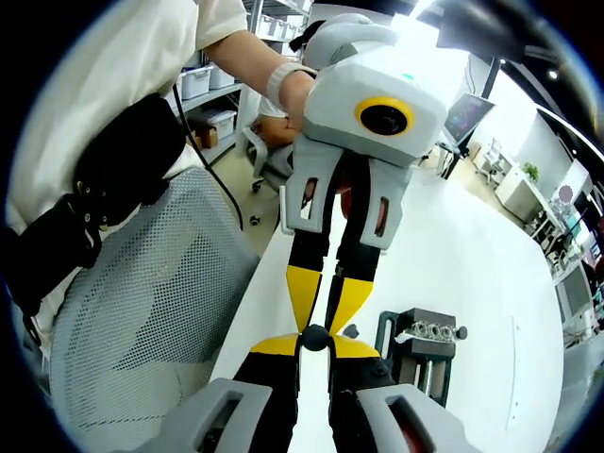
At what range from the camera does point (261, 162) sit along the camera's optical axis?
33.85 inches

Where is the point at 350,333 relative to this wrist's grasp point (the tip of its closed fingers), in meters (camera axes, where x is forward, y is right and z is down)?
(0.099, 0.045, 0.055)

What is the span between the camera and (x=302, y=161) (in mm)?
118

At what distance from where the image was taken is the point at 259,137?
829 mm

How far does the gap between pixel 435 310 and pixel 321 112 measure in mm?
313

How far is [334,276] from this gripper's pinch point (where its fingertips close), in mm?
39

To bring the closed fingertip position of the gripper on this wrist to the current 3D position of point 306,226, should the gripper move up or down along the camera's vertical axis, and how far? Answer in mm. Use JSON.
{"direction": "up", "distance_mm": 69}

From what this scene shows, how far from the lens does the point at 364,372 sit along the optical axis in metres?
0.065

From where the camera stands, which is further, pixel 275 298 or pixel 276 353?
pixel 275 298

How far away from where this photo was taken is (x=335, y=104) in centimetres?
7.9

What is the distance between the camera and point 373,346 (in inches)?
8.70

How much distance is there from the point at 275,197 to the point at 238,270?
1.200m

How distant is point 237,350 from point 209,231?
145 millimetres

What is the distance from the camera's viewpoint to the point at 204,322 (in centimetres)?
21.8

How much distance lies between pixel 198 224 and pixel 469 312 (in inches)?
17.43

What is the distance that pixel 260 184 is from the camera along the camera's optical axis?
146.9 centimetres

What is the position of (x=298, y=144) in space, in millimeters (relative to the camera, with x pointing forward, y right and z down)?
(118, -8, -60)

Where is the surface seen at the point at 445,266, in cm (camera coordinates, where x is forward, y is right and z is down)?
(31.7, 25.7, 5.2)

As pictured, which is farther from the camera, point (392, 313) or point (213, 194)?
point (392, 313)

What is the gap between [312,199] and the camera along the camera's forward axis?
12.0cm

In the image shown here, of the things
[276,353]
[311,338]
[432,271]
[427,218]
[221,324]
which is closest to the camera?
[276,353]

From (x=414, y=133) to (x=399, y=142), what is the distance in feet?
0.038

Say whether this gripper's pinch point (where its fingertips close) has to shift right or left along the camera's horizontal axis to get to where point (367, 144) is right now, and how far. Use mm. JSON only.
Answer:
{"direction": "right", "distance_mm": 29}

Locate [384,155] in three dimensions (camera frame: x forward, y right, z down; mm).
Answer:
(109, 45, -51)

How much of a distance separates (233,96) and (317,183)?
2123 mm

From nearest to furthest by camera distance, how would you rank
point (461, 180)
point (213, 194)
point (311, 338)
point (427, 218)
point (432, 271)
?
point (311, 338) < point (213, 194) < point (432, 271) < point (427, 218) < point (461, 180)

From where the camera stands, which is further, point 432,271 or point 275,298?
point 432,271
